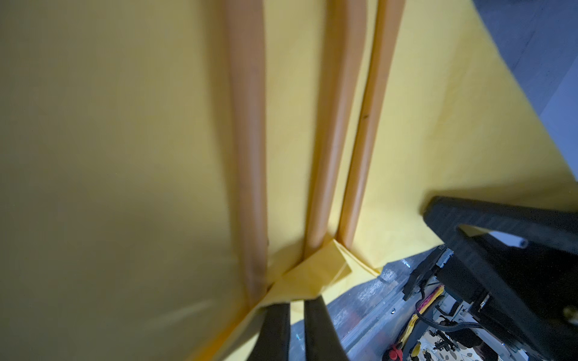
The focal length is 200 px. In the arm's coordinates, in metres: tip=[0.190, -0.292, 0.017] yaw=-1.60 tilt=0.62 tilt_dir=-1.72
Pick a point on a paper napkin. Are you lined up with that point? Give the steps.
Paper napkin: at (125, 157)
Going straight down, the gripper lands at: (290, 294)
Gap right in the picture ≈ -0.037 m
Gap up in the picture ≈ 0.074 m
Picture right, in the arm's axes = (cos(yaw), sin(yaw)) = (cos(-1.60), sin(-1.60)) = (-0.029, -1.000)
Picture up, in the arm's axes = (-sin(yaw), cos(yaw)) = (1.000, -0.029)
Move = gap right × picture right + gap up × picture up = -0.037 × (-0.029, -1.000) + 0.074 × (1.000, -0.029) = (0.075, 0.035) m
New position = tip + move = (0.190, -0.292) + (0.075, 0.035) = (0.265, -0.257) m
Distance to move = √(0.075² + 0.035²) = 0.083 m
Lined up (within 0.02 m)? 0.083 ≥ 0.02, so no
